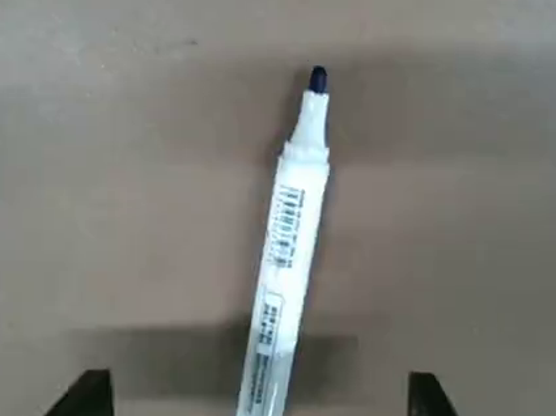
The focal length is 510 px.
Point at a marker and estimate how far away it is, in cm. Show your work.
Position in the image: (301, 181)
Edge pixels: (259, 273), (307, 281)
Apparent size = √((307 − 259)² + (281 − 273)²) = 49 px
Physical size ≈ 1.5 cm
Depth = focal length × physical size ÷ apparent size = 510 × 1.5 ÷ 49 = 15.6 cm
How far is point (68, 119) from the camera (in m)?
0.149
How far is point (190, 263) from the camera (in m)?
0.161
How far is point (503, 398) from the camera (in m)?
0.178
